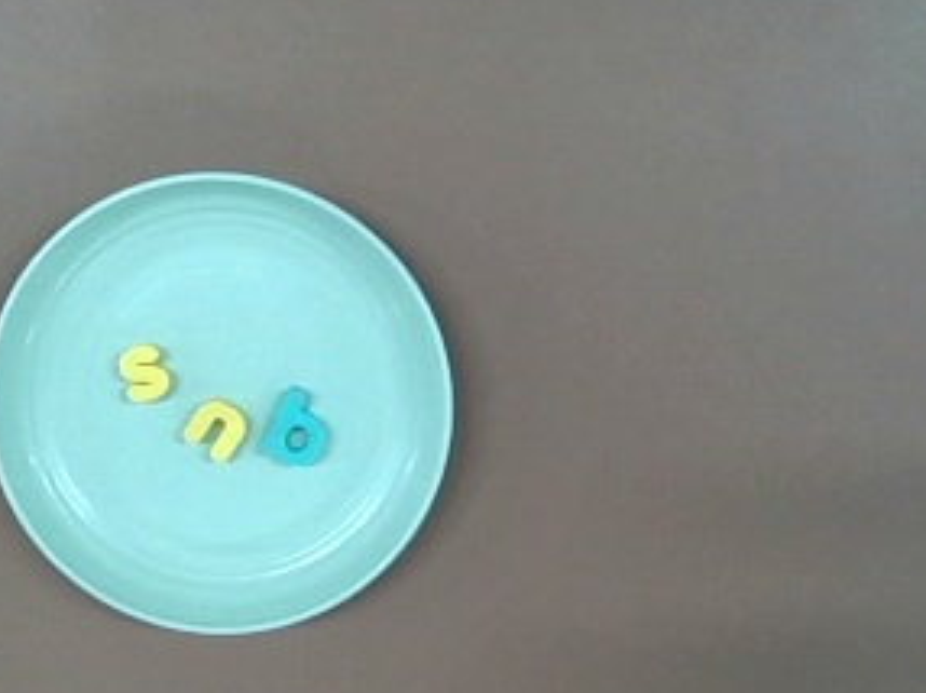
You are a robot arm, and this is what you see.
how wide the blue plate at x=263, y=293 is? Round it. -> 0.20 m wide.
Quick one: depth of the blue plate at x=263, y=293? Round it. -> Around 0.54 m.
